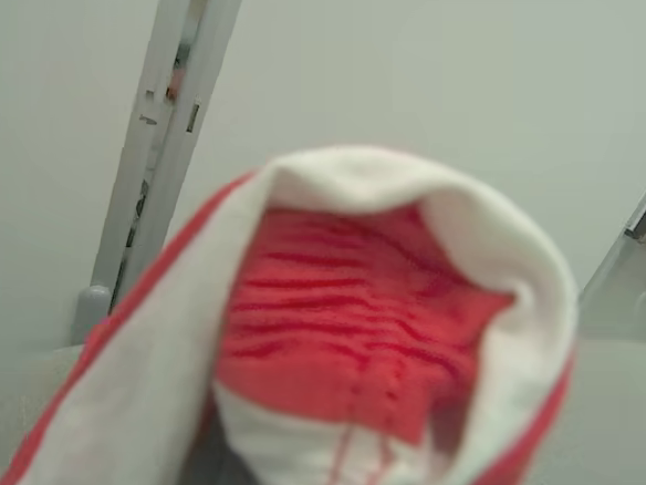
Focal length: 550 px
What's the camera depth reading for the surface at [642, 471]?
552mm
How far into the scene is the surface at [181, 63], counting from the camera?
627mm
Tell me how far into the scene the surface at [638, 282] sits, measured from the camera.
3046mm
